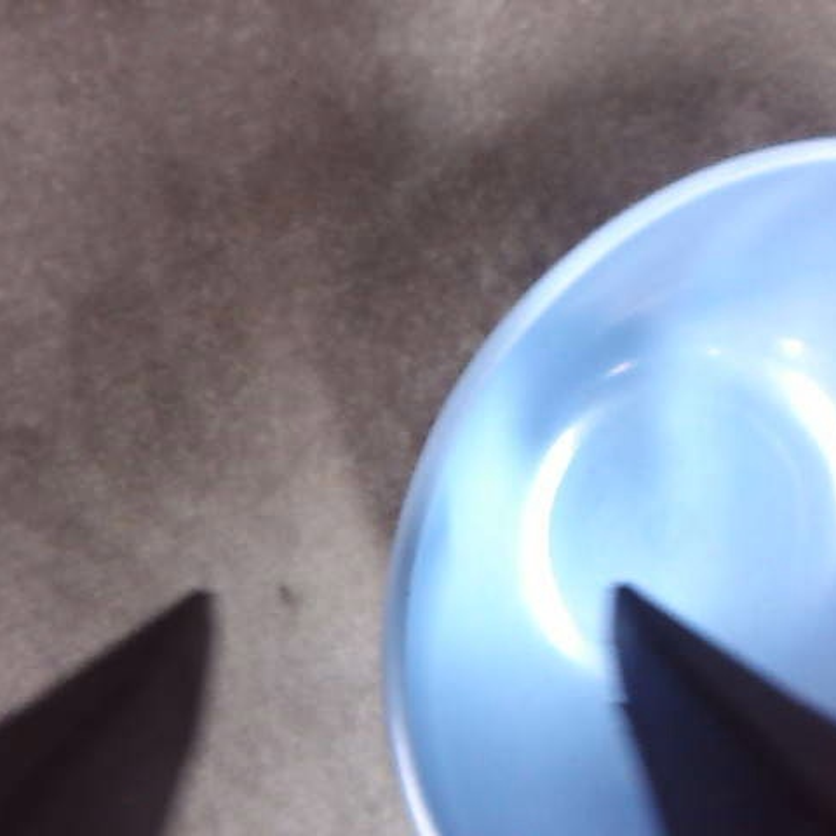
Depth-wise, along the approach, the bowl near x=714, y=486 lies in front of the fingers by 3.8 centimetres.
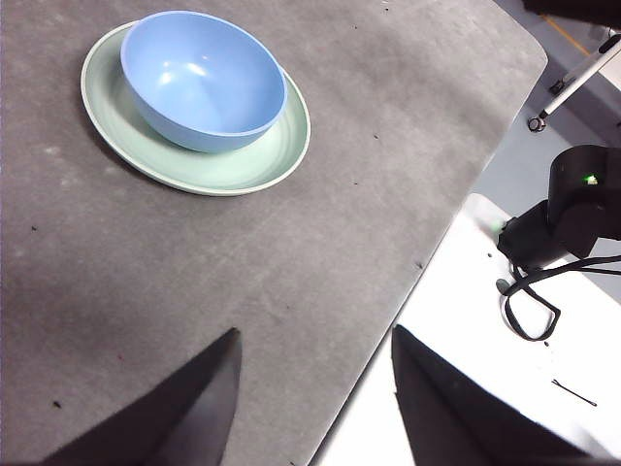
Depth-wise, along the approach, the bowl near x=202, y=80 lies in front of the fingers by 34.1 centimetres.
